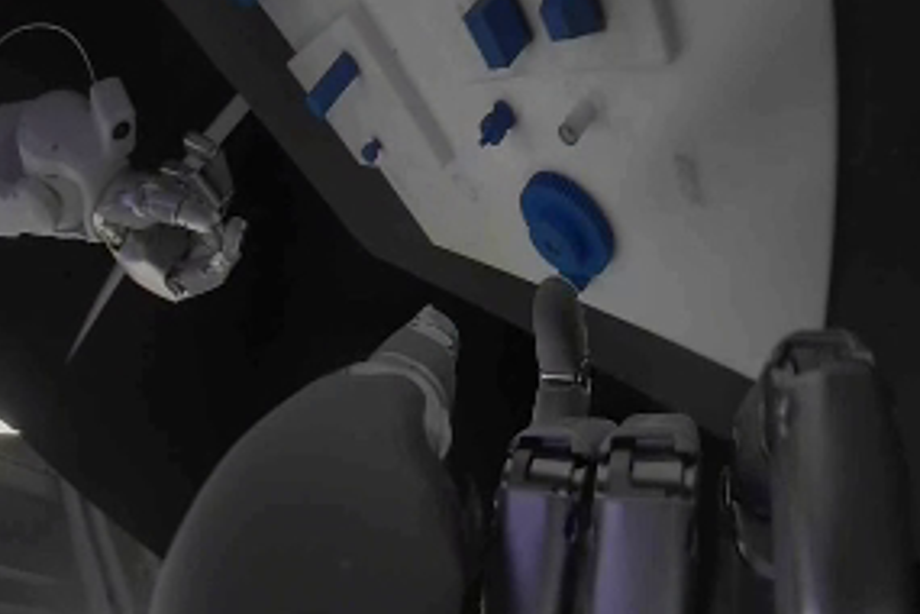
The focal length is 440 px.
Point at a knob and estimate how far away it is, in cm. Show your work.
Pixel: (563, 224)
Opposite edges: (526, 188), (606, 268)
Size in pixels = √((606 − 526)² + (268 − 188)²) = 113 px
Actual size ≈ 5.4 cm
Distance = focal length × actual size ÷ size in pixels = 440 × 5.4 ÷ 113 = 21.0 cm
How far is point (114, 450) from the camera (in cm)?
105.5
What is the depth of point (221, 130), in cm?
116.3
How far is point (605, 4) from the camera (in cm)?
11.5
